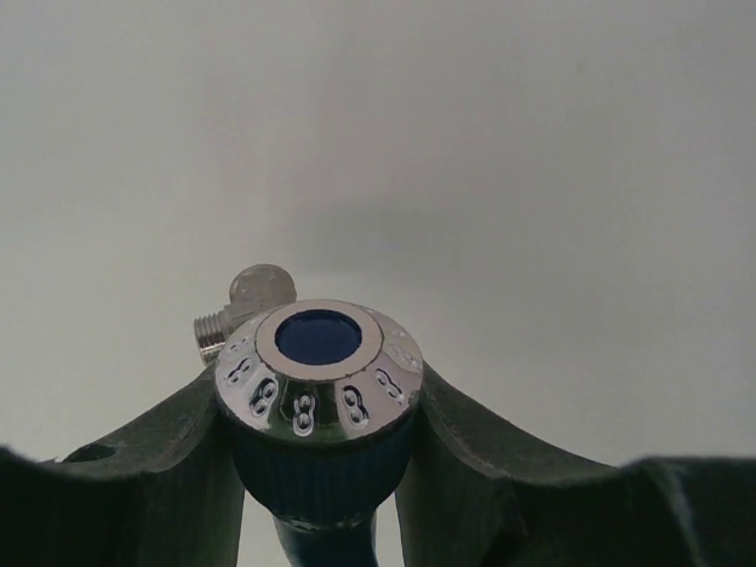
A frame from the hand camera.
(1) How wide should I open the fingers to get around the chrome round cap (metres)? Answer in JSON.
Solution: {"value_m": 0.04}
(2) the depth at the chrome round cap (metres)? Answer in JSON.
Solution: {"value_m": 0.10}
